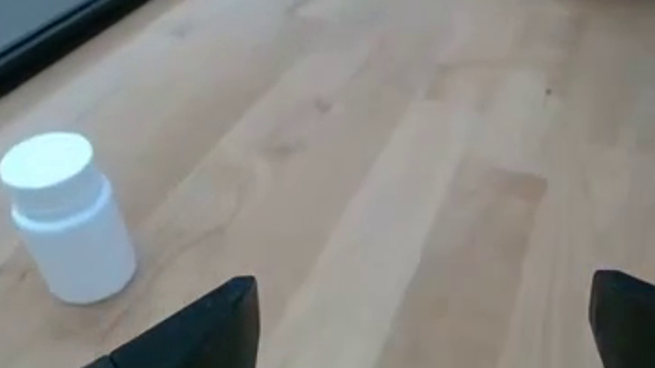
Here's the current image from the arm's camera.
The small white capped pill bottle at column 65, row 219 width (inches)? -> ~1.5in
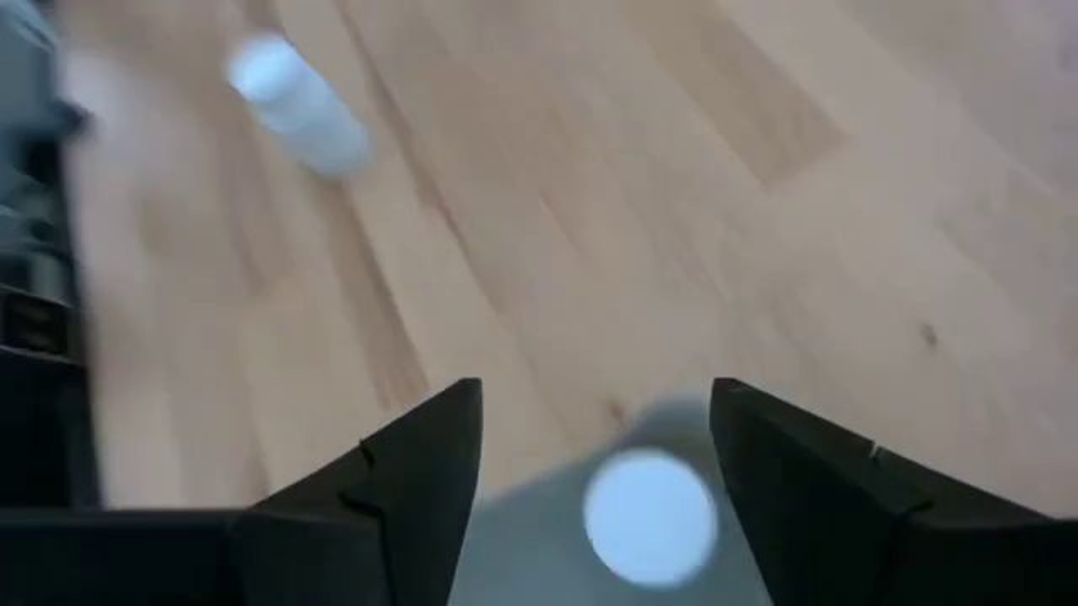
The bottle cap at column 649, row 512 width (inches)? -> ~1.5in
